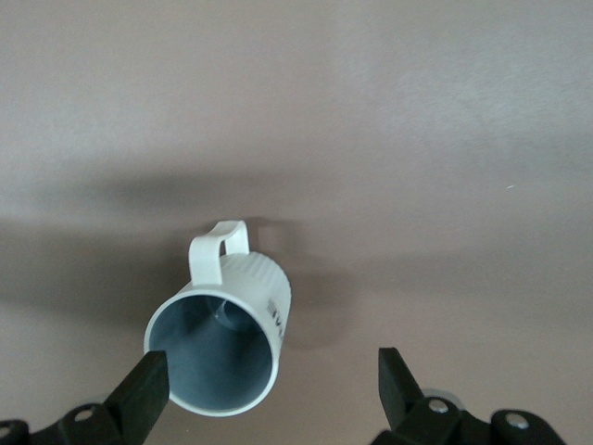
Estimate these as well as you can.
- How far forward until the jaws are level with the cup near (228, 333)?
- 118 mm
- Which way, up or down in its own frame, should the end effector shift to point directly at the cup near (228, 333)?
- down
